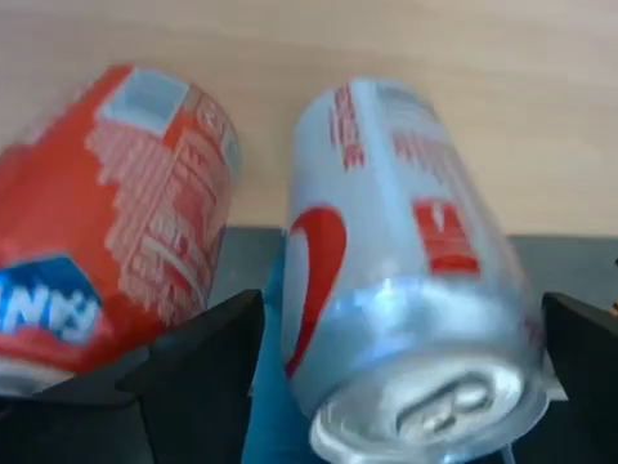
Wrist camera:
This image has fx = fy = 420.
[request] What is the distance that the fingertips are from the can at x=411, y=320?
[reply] 25 mm
